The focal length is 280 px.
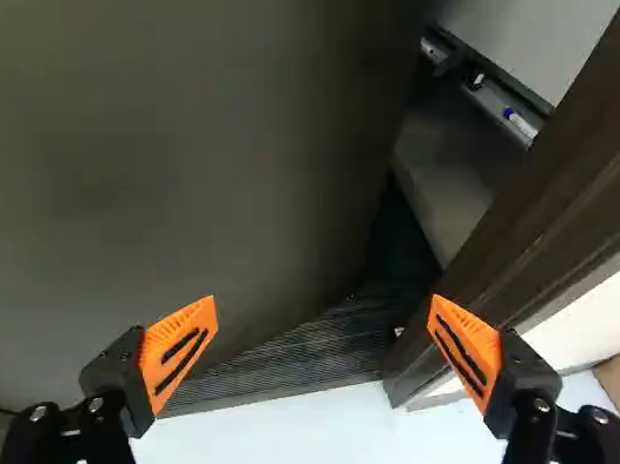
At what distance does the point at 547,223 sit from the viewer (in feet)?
0.953

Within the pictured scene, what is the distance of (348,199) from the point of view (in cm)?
66.2

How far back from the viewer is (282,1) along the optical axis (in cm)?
33.4

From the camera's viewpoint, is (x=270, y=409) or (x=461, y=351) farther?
(x=270, y=409)

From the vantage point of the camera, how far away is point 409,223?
1.368 m

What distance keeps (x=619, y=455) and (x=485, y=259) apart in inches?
13.63

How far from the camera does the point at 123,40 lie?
0.293m

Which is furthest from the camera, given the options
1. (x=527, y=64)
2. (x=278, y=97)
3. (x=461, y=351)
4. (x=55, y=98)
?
(x=527, y=64)

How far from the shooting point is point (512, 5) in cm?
66.7

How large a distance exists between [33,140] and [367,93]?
1.499 feet

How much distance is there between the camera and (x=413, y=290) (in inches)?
44.79

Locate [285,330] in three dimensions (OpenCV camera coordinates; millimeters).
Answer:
(-87, 358, 1011)

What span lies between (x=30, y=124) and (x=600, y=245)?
58.2cm

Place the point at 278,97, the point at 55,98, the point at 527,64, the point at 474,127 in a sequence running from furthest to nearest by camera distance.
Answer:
the point at 474,127 → the point at 527,64 → the point at 278,97 → the point at 55,98

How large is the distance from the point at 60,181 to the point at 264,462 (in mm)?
848

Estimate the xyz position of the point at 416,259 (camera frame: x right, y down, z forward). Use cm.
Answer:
(47.3, 12.5, 123.2)

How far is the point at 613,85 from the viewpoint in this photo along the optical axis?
0.219 meters

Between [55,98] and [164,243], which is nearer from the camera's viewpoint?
[55,98]

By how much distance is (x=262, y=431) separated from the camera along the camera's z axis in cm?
82.4

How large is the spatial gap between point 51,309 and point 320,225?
526mm

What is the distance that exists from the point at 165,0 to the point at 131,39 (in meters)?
0.052

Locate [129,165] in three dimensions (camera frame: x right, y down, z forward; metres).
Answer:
(-0.239, -0.087, 0.379)

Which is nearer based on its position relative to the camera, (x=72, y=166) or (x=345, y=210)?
(x=72, y=166)
